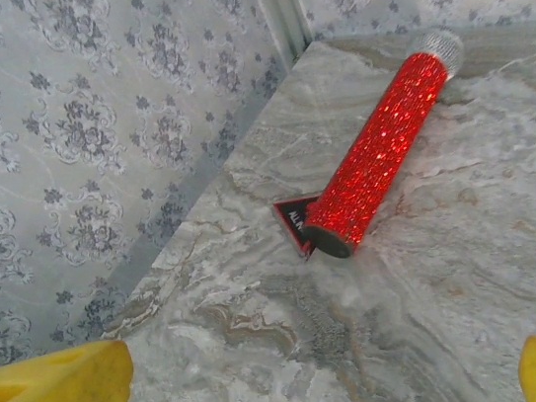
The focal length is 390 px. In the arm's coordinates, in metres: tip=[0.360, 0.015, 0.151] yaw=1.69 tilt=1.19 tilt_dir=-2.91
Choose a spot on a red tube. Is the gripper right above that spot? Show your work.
Red tube: at (382, 145)
Going straight down, the gripper lands: below the image
Offset right in the image: about 0.019 m
Offset up in the image: about 0.190 m
Image right, in the arm's axes = (cos(yaw), sin(yaw)) = (cos(1.69), sin(1.69)) = (-0.119, 0.993)
Image up, in the arm's axes = (-sin(yaw), cos(yaw)) = (-0.993, -0.119)
Move = offset right * image right + offset up * image up = 0.019 * (-0.119, 0.993) + 0.190 * (-0.993, -0.119) = (-0.191, -0.004) m
Target = tip + move = (0.360, 0.015) + (-0.191, -0.004) = (0.169, 0.011) m
Distance to move = sqrt((-0.191)^2 + (-0.004)^2) = 0.191 m
Lined up (within 0.02 m)? 0.191 >= 0.02, so no
